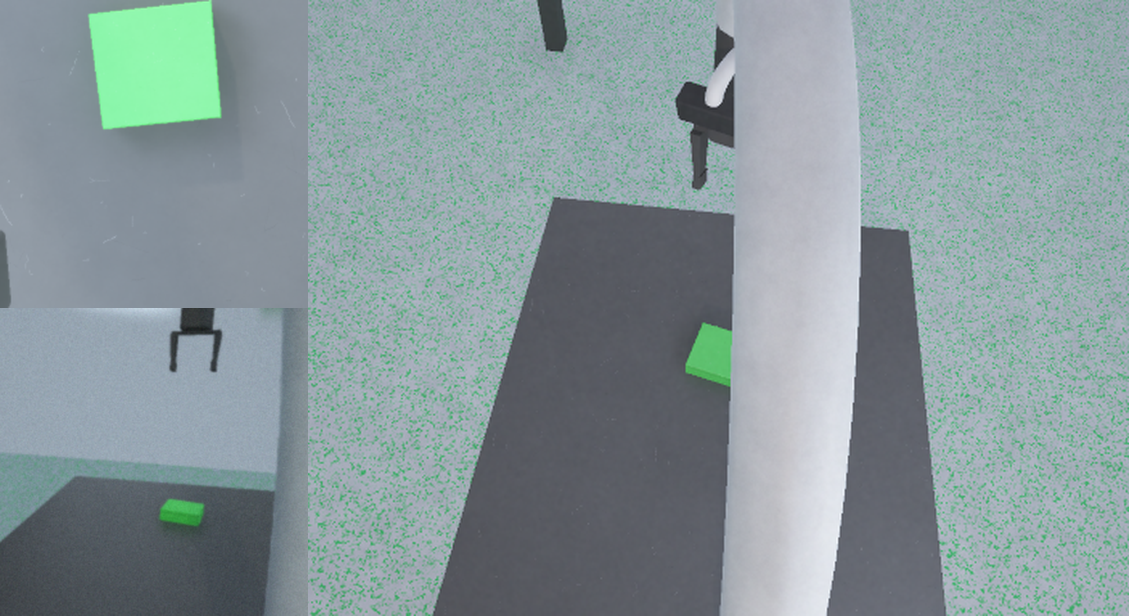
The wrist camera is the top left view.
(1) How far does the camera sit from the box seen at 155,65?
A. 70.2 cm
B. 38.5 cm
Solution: B.
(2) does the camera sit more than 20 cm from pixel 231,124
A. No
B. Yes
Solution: B.
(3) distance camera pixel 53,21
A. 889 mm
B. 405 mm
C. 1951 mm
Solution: B.
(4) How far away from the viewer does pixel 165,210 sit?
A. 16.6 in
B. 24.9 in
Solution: A.
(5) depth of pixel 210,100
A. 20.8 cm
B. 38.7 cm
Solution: B.
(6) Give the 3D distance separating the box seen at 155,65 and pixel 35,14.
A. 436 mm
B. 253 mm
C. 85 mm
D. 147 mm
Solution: C.
